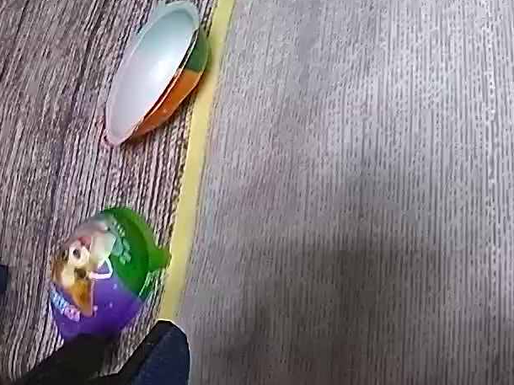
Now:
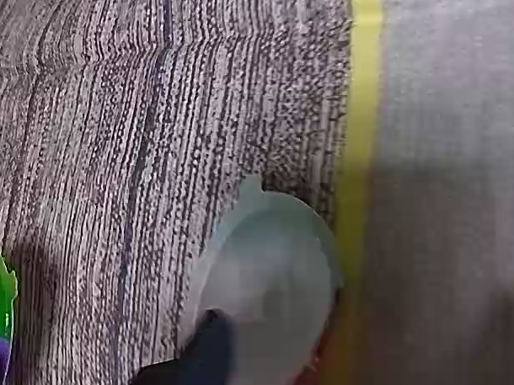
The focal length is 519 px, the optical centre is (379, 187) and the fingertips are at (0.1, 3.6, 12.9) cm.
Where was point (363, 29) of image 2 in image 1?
out of view
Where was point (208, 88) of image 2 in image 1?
out of view
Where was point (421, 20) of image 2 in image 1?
out of view
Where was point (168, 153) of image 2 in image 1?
[116, 18]
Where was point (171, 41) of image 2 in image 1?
out of view
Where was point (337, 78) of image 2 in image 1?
out of view
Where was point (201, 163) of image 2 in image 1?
[137, 16]
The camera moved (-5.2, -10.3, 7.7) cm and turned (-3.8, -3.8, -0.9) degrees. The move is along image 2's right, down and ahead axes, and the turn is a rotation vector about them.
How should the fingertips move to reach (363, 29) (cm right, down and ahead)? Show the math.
Same point in image 1: out of view, so can't triangulate
Depth by eye ~ 16.9 cm
Right of the camera ~ -0.5 cm
Down from the camera ~ -5.3 cm
From the fingertips = (right, down, depth) - fingertips = (-0.5, -5.3, 16.9) - (0.1, 3.6, 12.9) = (-0.6, -8.9, 4.0) cm
Between the fingers? no
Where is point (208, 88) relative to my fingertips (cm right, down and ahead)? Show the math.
Same point in image 1: out of view, so can't triangulate
Depth by eye ~ 18.3 cm
Right of the camera ~ -6.3 cm
Down from the camera ~ -3.6 cm
From the fingertips = (right, down, depth) - fingertips = (-6.3, -3.6, 18.3) - (0.1, 3.6, 12.9) = (-6.4, -7.2, 5.4) cm
Between the fingers? no
